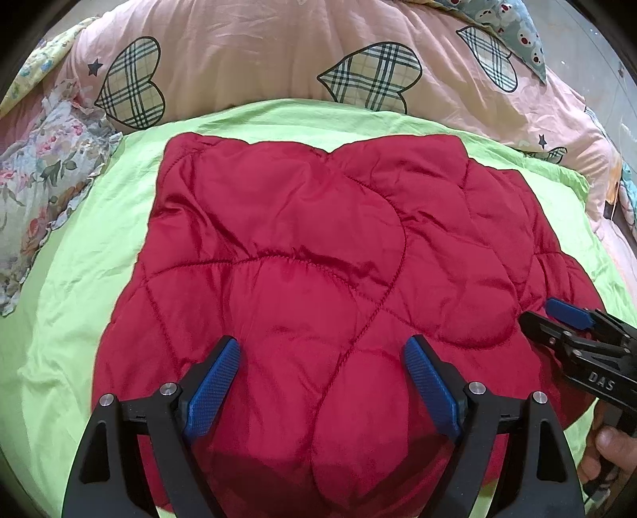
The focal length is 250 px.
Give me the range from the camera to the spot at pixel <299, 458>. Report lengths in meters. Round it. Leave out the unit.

0.09

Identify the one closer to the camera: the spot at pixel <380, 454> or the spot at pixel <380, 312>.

spot at pixel <380, 454>

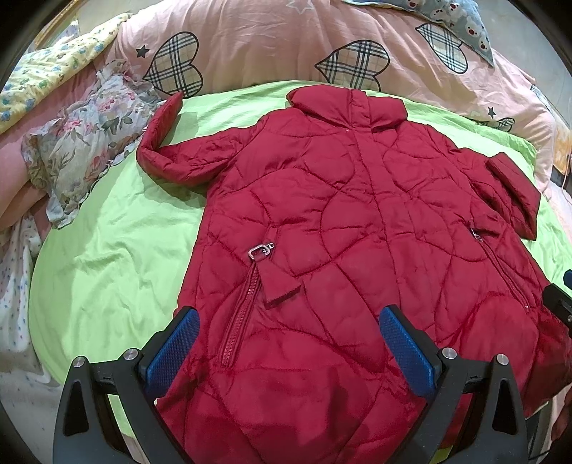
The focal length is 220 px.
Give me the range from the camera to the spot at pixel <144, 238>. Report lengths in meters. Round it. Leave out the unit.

0.32

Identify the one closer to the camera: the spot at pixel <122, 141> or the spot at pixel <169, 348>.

spot at pixel <169, 348>

